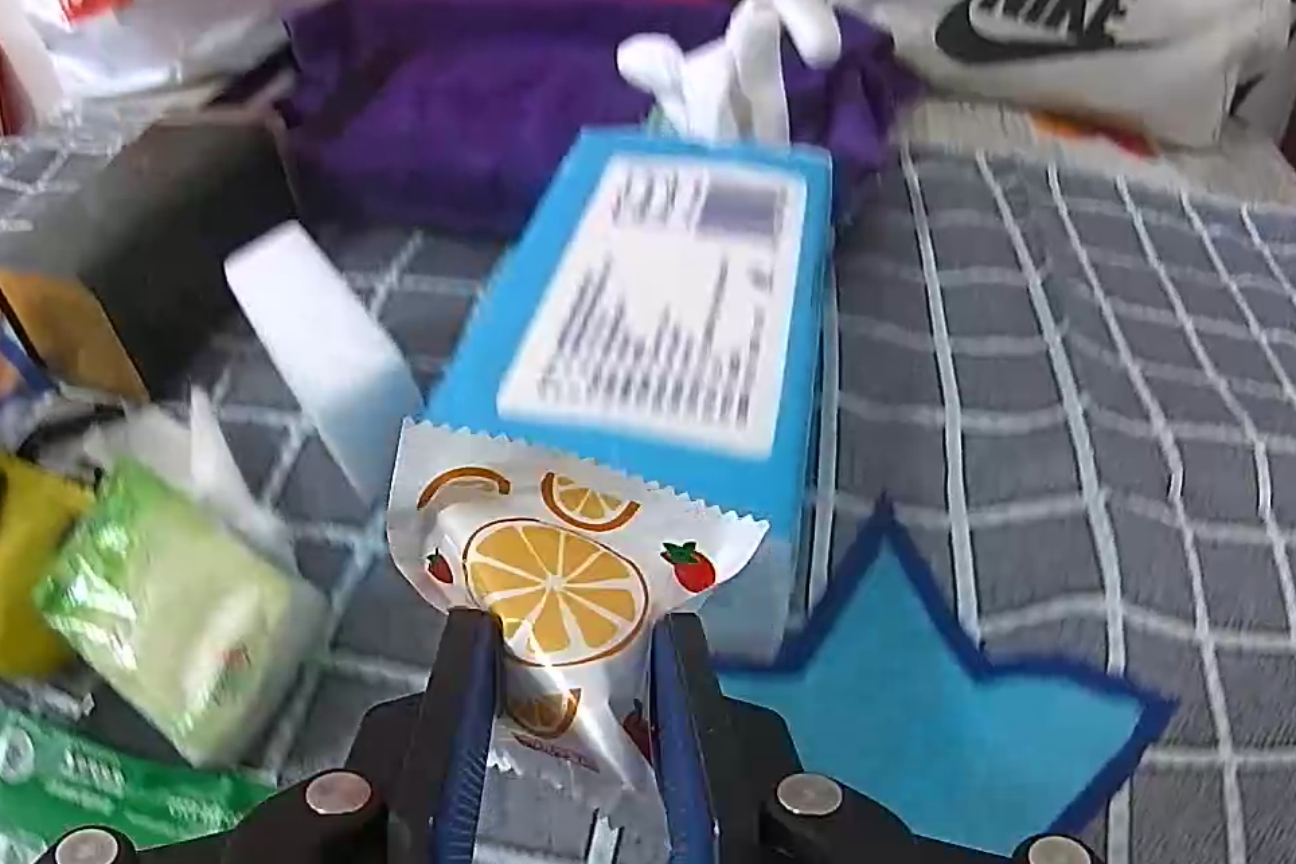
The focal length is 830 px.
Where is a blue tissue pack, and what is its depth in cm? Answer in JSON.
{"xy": [650, 320], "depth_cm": 20.7}
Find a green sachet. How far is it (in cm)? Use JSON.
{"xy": [30, 781], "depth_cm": 18.3}
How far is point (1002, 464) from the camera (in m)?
0.234
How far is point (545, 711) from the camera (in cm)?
11.3
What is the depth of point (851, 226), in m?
0.326
